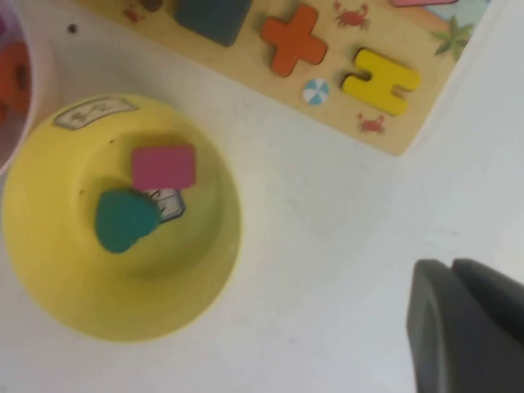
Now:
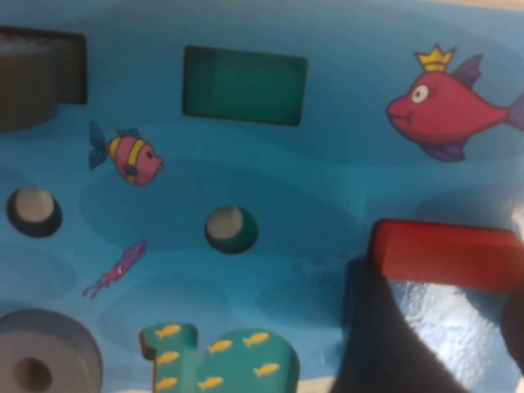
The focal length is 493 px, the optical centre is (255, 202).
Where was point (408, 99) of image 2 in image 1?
out of view
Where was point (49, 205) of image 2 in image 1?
out of view
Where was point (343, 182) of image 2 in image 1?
out of view
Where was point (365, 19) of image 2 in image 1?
out of view
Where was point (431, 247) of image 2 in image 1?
out of view
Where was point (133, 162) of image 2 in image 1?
out of view
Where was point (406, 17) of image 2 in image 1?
out of view
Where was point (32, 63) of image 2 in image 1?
out of view
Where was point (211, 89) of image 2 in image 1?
out of view
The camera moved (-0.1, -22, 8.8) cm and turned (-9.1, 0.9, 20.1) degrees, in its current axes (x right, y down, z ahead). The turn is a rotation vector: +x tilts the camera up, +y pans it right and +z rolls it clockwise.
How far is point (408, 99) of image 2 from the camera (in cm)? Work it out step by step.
Same point in image 1: out of view, so can't triangulate
Estimated depth ≈ 10.8 cm
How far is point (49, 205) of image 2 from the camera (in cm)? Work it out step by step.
Same point in image 1: out of view, so can't triangulate
Estimated depth ≈ 11.8 cm
